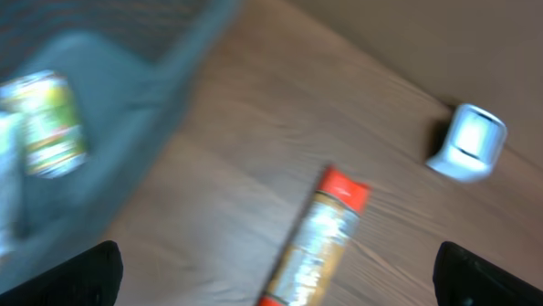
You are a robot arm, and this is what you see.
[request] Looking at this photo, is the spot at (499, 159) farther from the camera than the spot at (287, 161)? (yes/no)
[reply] Yes
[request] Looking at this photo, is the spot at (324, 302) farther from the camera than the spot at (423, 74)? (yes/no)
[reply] No
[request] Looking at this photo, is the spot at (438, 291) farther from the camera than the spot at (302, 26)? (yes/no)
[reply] No
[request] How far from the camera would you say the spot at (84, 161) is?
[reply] 42.3 cm
